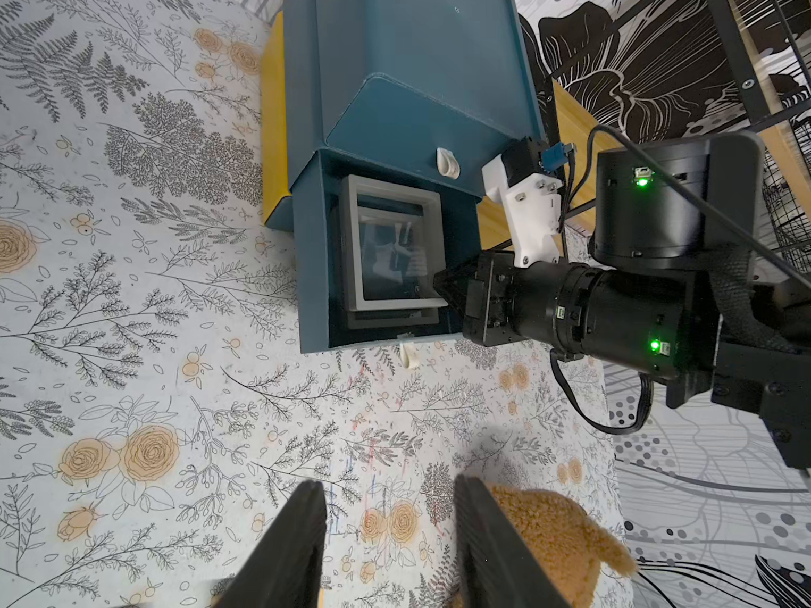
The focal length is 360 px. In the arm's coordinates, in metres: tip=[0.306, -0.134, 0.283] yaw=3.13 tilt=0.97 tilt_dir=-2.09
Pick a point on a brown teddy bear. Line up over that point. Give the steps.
Brown teddy bear: at (571, 544)
Where the gripper would land: (200, 447)
Error right in the image ≈ 0.338 m
Error up in the image ≈ -0.092 m
Image right, in the arm's axes = (cos(yaw), sin(yaw)) = (cos(3.13), sin(3.13)) = (-1.000, 0.012)
Image up, in the arm's axes = (-sin(yaw), cos(yaw)) = (-0.012, -1.000)
Move = error right · image right + error up · image up = 0.338 · (-1.000, 0.012) + (-0.092) · (-0.012, -1.000) = (-0.337, 0.096) m
New position = tip + move = (0.306, -0.134) + (-0.337, 0.096) = (-0.031, -0.038) m
Distance to move = √((-0.337)² + 0.096²) = 0.350 m
Lined up already (within 0.02 m)? 0.350 ≥ 0.02, so no
